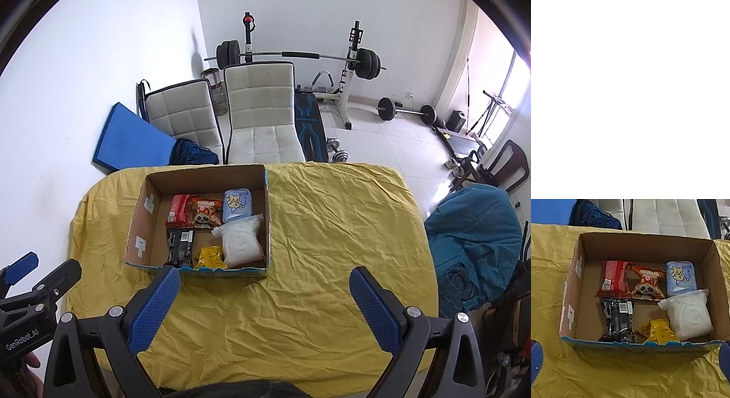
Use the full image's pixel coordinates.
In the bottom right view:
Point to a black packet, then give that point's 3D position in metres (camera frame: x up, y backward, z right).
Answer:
(616,319), at (-0.047, -0.473, -0.031)

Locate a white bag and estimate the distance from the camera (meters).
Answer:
[689, 315], 0.446 meters

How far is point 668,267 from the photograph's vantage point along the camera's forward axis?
20.51 inches

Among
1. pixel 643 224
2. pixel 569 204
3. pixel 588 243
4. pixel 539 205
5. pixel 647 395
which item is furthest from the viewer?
pixel 643 224

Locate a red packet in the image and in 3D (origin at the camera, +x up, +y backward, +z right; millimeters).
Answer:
[612,276], at (51, -507, -44)

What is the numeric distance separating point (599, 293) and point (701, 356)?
0.931ft

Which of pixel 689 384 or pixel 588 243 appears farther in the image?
pixel 588 243

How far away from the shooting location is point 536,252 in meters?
0.57

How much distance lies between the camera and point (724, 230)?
158.7 centimetres

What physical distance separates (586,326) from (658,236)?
0.872 feet

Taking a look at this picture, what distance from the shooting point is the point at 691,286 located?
50.2 cm

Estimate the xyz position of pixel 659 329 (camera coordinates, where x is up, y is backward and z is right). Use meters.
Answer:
(-0.065, -0.445, 0.059)

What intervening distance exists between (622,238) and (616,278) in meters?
0.10

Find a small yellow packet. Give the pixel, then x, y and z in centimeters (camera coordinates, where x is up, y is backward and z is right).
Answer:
(657, 330), at (-6.8, -44.3, 5.7)

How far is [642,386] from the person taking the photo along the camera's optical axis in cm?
43.9

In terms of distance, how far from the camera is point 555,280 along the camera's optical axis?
538 mm

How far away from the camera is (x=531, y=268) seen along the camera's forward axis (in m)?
0.55

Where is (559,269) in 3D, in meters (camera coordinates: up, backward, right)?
(0.077, -0.555, -0.191)

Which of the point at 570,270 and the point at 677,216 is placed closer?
the point at 570,270

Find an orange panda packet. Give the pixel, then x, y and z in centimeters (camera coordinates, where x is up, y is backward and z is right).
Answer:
[645,282], at (3.5, -48.9, 3.5)

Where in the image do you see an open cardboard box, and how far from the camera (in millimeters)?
[719,281], 453 millimeters

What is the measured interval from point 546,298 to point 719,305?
41.1 cm

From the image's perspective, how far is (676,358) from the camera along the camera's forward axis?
465 millimetres
